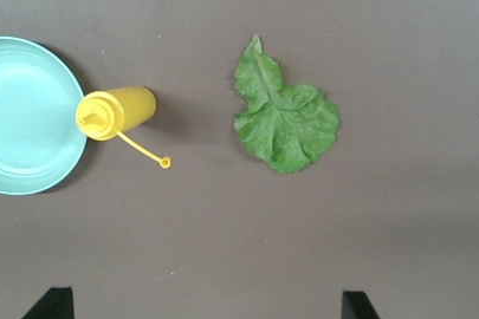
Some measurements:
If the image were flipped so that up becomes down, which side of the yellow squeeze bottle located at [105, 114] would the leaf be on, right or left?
Right
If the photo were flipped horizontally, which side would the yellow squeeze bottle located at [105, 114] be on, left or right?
Right
